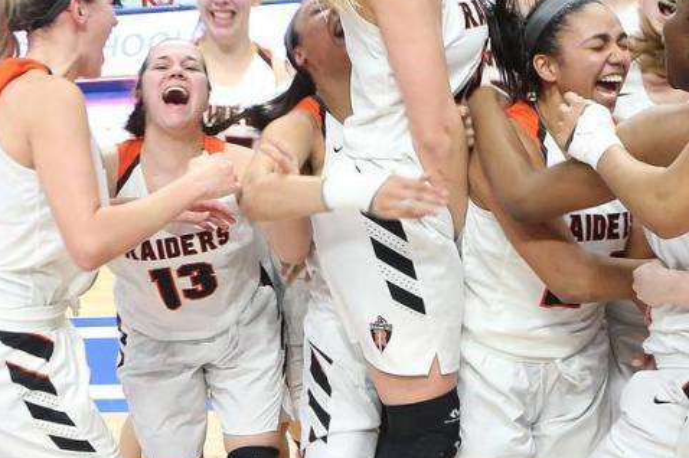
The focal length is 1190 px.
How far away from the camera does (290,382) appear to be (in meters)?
3.82

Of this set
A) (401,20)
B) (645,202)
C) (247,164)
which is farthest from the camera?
(247,164)

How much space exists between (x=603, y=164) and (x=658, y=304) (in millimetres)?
418

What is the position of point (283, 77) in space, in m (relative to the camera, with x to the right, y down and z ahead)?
(-0.23, -0.57, 4.48)

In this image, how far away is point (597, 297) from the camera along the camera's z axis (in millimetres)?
2756

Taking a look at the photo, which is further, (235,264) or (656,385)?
(235,264)

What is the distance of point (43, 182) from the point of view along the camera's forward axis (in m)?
2.87

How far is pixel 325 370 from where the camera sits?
3.23 m

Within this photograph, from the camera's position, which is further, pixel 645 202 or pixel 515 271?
pixel 515 271

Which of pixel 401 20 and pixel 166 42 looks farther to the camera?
pixel 166 42

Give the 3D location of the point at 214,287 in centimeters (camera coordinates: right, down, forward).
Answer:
(-37, 17, 355)

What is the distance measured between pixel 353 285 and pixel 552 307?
0.49m

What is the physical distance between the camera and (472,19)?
110 inches

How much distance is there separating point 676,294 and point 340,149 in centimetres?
96

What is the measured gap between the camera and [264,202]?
2.88 metres

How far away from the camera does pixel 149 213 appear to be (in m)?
2.84

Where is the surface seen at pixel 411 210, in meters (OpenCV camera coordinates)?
(0.15, -0.04, 2.60)

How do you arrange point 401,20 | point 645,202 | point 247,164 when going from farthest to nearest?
point 247,164 > point 401,20 > point 645,202

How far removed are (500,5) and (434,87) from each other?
1.58ft

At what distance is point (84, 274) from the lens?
3183 mm

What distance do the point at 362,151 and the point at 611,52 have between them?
2.12ft

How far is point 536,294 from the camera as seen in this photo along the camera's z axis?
293 centimetres

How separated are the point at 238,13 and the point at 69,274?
4.96 ft
